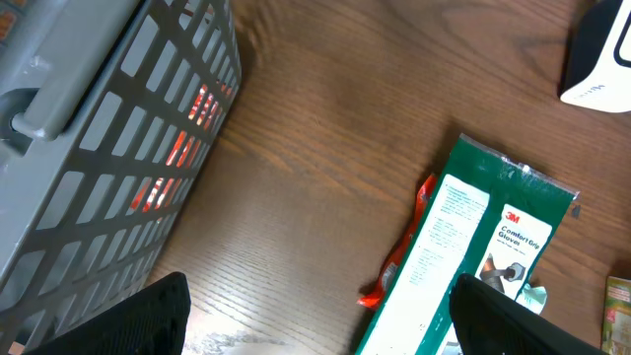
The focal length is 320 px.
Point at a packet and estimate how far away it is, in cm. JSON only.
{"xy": [498, 206], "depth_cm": 32.9}
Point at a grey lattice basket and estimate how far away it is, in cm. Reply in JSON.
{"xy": [95, 187], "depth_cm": 15.2}
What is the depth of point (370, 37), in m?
0.384
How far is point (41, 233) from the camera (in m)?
0.129
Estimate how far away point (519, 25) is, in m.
0.394
